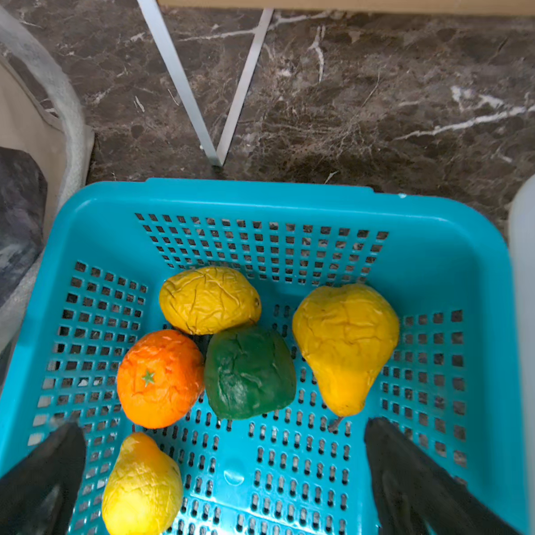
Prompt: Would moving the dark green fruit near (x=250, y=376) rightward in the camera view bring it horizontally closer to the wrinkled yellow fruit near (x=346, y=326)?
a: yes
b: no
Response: a

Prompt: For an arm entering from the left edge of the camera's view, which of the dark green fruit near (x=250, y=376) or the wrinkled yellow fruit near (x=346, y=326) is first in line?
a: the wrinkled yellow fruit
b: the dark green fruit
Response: b

